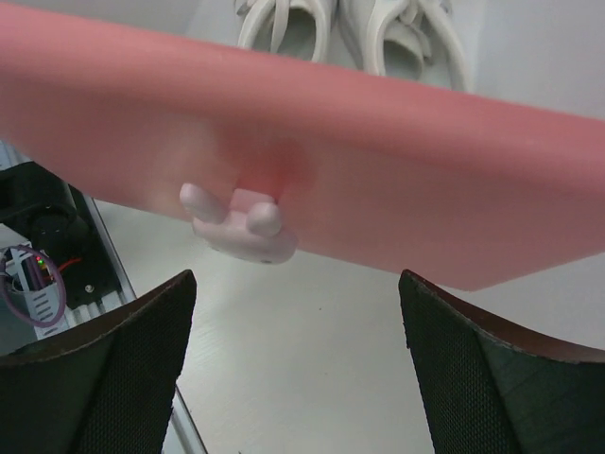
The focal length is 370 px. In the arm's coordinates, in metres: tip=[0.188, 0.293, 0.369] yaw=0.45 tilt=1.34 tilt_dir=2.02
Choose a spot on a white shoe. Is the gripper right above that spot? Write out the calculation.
White shoe: pixel (286, 27)
Going straight down, the gripper lands at: (295, 372)
Gap right in the picture: about -0.006 m
Gap up in the picture: about 0.188 m
Picture right, in the arm's axes = (cos(yaw), sin(yaw)) = (cos(0.45), sin(0.45)) = (0.900, 0.435)
Picture up, in the arm's axes = (-sin(yaw), cos(yaw)) = (-0.435, 0.900)
Move = gap right * picture right + gap up * picture up = -0.006 * (0.900, 0.435) + 0.188 * (-0.435, 0.900) = (-0.087, 0.167) m
New position = tip + move = (0.188, 0.293) + (-0.087, 0.167) = (0.101, 0.460) m
Distance to move = sqrt((-0.087)^2 + 0.167^2) = 0.188 m
Lined up (within 0.02 m)? 0.188 >= 0.02, so no
